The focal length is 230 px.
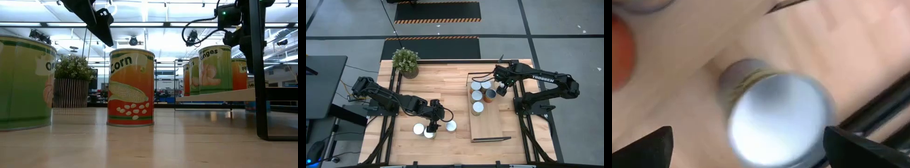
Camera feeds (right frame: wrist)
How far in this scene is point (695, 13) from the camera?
164 millimetres

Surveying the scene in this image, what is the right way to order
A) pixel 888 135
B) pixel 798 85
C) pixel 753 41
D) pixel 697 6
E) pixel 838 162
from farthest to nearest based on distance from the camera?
pixel 888 135 > pixel 753 41 > pixel 697 6 > pixel 798 85 > pixel 838 162

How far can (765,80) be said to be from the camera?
0.13 m

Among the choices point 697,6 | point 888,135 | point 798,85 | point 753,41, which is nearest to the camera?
point 798,85

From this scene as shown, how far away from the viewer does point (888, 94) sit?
0.27m

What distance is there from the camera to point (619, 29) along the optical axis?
13.1 centimetres

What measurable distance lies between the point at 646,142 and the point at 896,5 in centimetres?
27.5

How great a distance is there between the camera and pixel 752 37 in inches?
8.88

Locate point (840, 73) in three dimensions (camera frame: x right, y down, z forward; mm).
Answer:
(83, -10, 256)

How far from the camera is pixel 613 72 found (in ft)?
0.38

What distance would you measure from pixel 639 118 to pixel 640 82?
0.03m

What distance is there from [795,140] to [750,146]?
2.9cm

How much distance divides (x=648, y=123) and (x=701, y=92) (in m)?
0.06

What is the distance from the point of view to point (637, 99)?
162 mm

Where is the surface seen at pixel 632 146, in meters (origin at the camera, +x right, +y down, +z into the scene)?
(-0.045, 0.022, 0.074)

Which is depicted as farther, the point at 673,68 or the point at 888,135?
the point at 888,135

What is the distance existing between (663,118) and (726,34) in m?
0.11

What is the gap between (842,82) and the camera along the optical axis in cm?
25.8

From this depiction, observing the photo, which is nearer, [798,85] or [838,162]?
[838,162]

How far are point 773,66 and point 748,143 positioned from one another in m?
0.12

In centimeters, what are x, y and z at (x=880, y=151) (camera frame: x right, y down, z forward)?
(4.0, 2.3, 8.2)

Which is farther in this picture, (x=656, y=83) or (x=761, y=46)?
(x=761, y=46)

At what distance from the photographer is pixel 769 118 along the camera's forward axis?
137 mm
